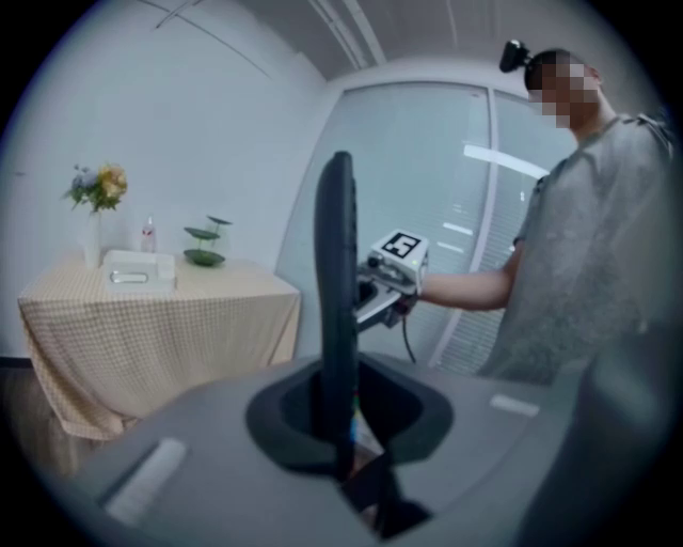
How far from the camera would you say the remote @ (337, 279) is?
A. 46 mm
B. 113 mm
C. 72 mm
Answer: C.
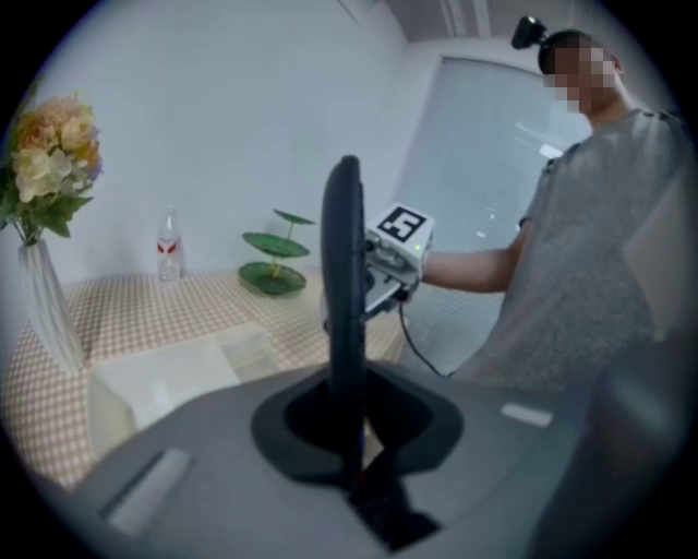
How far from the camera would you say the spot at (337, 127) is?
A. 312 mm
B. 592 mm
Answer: B.
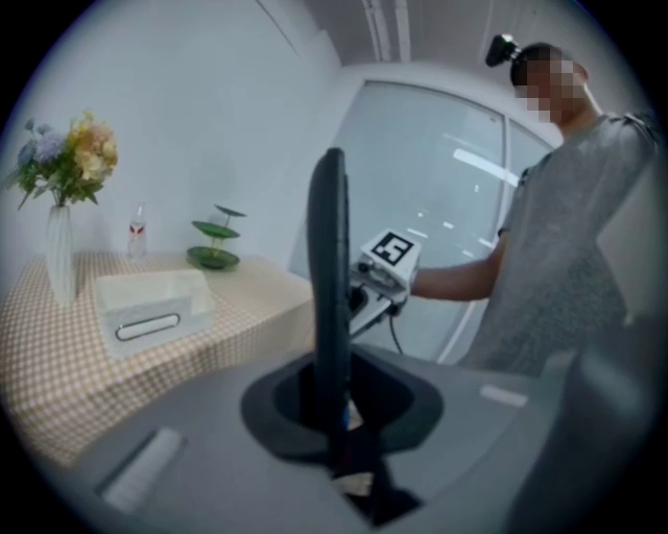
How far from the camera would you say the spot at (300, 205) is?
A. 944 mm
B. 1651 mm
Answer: A.
